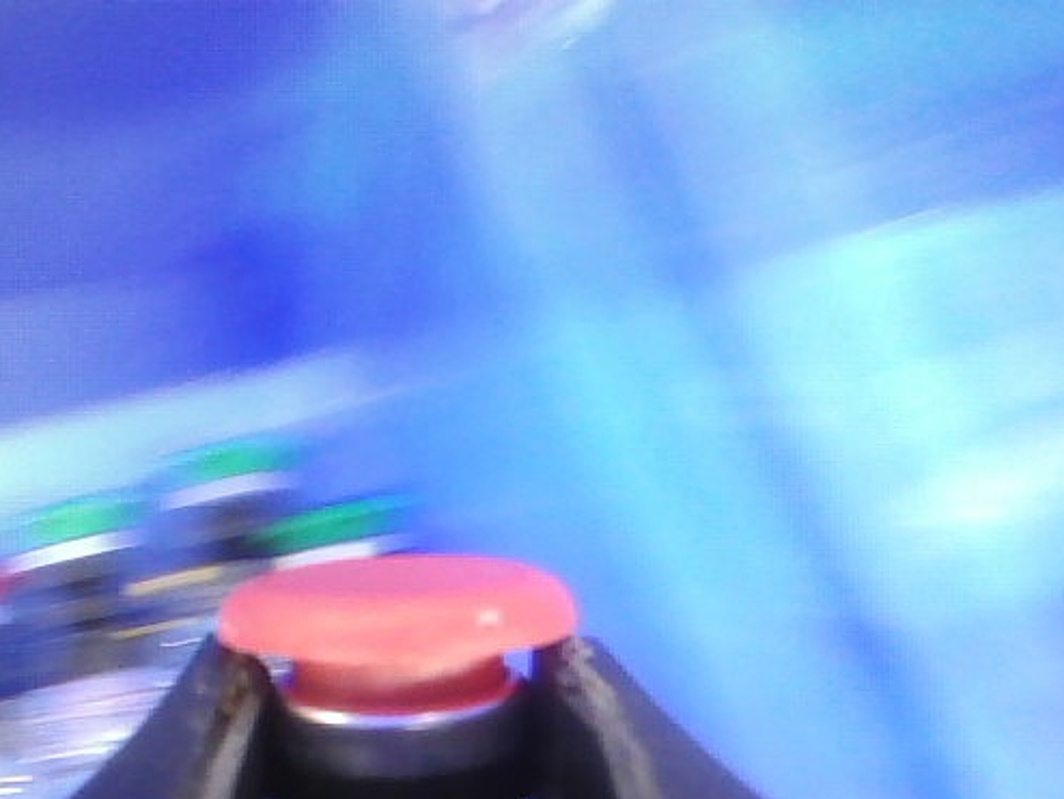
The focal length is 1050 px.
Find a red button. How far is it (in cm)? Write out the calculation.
Pixel: (386, 634)
Edge pixels: (218, 634), (569, 634)
Size in the image = 569 − 218 = 351 px
Actual size ≈ 3.1 cm
Distance from the camera = focal length × actual size ÷ size in the image = 1050 × 3.1 ÷ 351 = 9.3 cm
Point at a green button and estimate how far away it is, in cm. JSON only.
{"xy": [315, 533], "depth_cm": 35.3}
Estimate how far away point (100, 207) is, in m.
0.339
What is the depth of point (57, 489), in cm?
35.9
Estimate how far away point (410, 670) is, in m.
0.087
